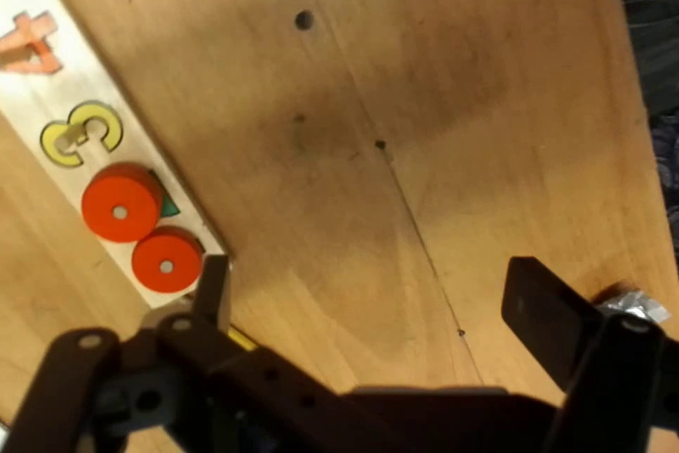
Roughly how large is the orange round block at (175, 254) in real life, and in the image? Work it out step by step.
Physical span ≈ 3.7 cm
Endpoints: (141, 282), (196, 239)
Apparent span = √((196 − 141)² + (282 − 239)²) = 70 px
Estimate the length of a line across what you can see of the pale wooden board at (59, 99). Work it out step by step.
Physical span ≈ 5.3 cm
Endpoints: (17, 133), (103, 66)
Apparent span = √((103 − 17)² + (133 − 66)²) = 109 px
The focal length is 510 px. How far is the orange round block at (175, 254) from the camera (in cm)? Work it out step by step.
Distance = focal length × physical span / apparent span = 510 × 3.7 / 70 = 27.0 cm
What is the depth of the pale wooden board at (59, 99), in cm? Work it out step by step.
Distance = focal length × physical span / apparent span = 510 × 5.3 / 109 = 24.8 cm
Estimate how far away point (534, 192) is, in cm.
30.2
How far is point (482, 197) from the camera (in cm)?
30.0
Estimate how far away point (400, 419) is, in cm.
8.9
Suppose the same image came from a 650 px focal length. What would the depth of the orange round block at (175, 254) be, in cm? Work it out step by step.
Distance = focal length × physical span / apparent span = 650 × 3.7 / 70 = 34.4 cm
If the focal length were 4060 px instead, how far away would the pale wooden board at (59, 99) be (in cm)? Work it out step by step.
Distance = focal length × physical span / apparent span = 4060 × 5.3 / 109 = 197.4 cm
